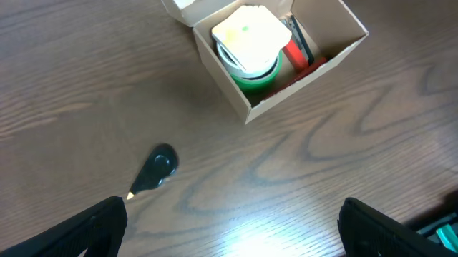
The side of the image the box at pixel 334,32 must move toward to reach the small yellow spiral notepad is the left.
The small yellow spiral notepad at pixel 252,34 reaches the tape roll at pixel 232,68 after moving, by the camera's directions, 2.5 centimetres left, 4.3 centimetres down and 0.8 centimetres forward.
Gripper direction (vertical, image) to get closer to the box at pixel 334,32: up.
